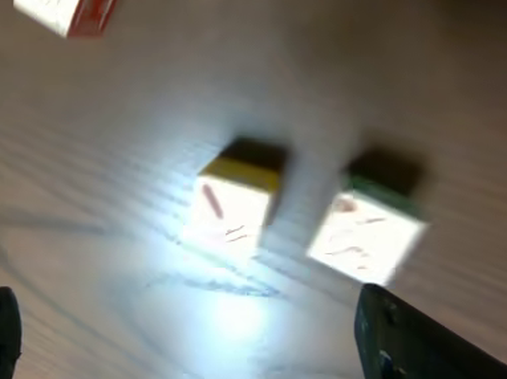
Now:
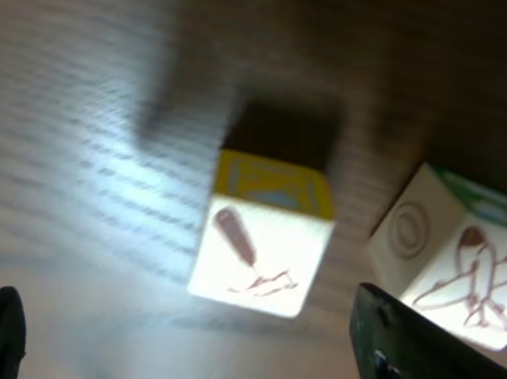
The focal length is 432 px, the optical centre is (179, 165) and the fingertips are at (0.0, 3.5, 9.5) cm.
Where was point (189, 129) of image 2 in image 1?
[198, 146]
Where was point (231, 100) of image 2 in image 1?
[225, 129]
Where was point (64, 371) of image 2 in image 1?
[112, 323]
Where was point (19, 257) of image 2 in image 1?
[86, 227]
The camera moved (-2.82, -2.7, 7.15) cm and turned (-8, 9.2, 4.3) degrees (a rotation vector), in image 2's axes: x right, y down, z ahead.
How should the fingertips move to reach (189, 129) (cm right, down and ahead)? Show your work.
Same point in image 1: (198, 146)
Lens distortion: small
Without the rotation = (198, 146) rotated by (8, -9.2, -4.3) degrees = (124, 86)
Disparity in x = 124 - 189 = -65 px
Pixels from centre = 124 - 179 = -55 px
Depth = (focal length · move right - pixels from centre · move ahead) / disparity = (432 · (-2.82) - (-55) · 7.15) / (-65) = (-1218.24 - (-393.25)) / (-65) = -824.99 / (-65) = 12.7 cm
Right of the camera = (x - centre x) · depth / focal length = (189 - 179) · 12.7 / 432 = 0.3 cm
Down from the camera = (y - centre y) · depth / focal length = (129 - 165) · 12.7 / 432 = -1.1 cm
Offset = (right, down, depth) - fingertips = (0.3, -1.1, 12.7) - (0.0, 3.5, 9.5) = (0.3, -4.6, 3.2) cm
Between the fingers? no
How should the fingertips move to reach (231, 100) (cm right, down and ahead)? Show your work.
Same point in image 1: (225, 129)
Lens distortion: small
Without the rotation = (225, 129) rotated by (8, -9.2, -4.3) degrees = (150, 67)
Disparity in x = 150 - 231 = -81 px
Pixels from centre = 150 - 179 = -29 px
Depth = (focal length · move right - pixels from centre · move ahead) / disparity = (432 · (-2.82) - (-29) · 7.15) / (-81) = (-1218.24 - (-207.35)) / (-81) = -1010.89 / (-81) = 12.5 cm
Right of the camera = (x - centre x) · depth / focal length = (231 - 179) · 12.5 / 432 = 1.5 cm
Down from the camera = (y - centre y) · depth / focal length = (100 - 165) · 12.5 / 432 = -1.9 cm
Offset = (right, down, depth) - fingertips = (1.5, -1.9, 12.5) - (0.0, 3.5, 9.5) = (1.5, -5.4, 3.0) cm
Between the fingers? no
